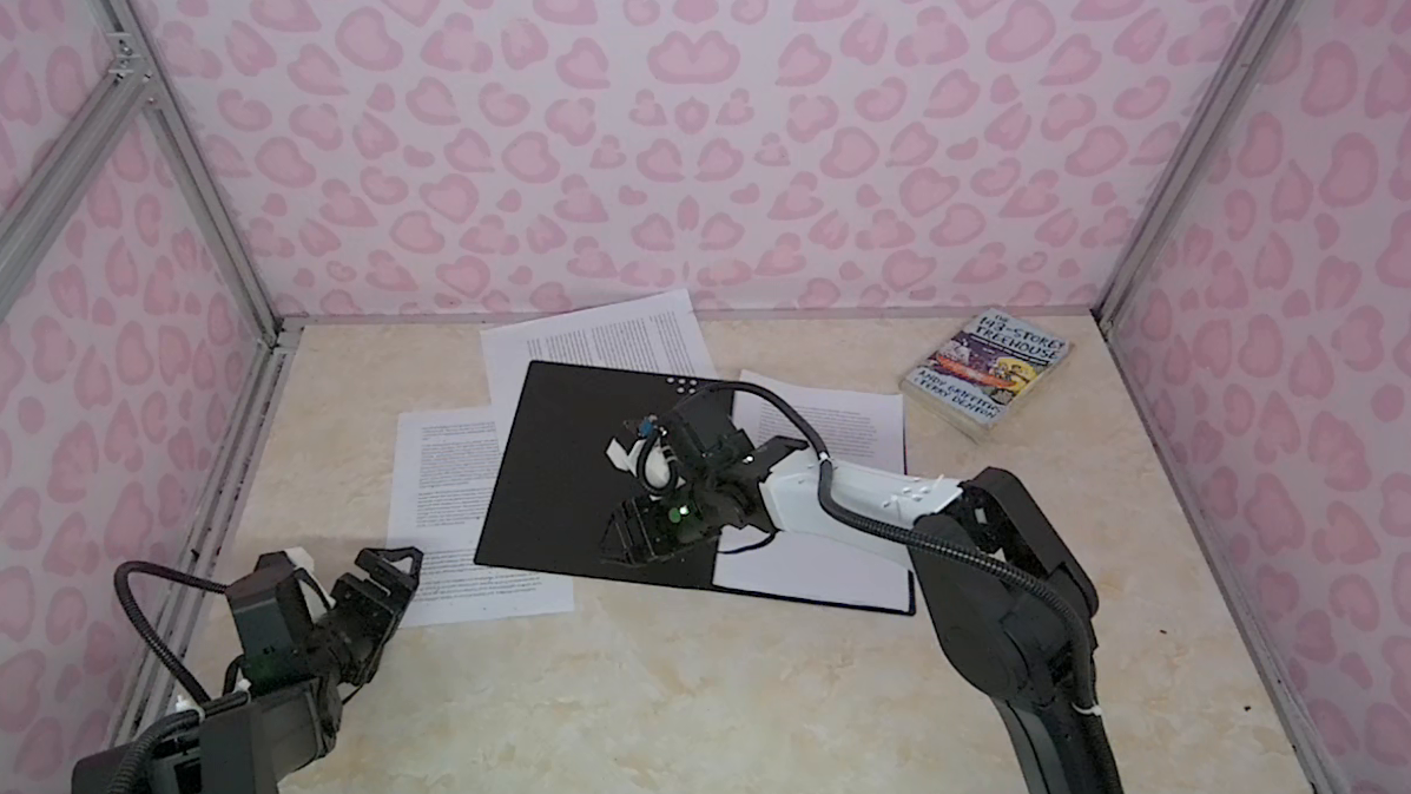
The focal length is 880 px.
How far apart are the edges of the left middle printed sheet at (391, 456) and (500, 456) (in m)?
0.13
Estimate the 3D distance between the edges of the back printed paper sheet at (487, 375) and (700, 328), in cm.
29.9
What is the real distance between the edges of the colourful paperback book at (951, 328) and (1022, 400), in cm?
13.6
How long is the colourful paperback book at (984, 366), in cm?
19.6
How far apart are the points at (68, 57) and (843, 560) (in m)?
0.95
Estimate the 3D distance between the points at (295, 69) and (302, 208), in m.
0.20
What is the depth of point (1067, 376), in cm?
115.8
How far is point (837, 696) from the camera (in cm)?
89.6
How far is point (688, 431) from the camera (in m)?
0.82
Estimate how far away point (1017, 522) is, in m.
0.59
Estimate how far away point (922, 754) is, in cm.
85.9
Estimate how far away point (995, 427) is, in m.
1.07
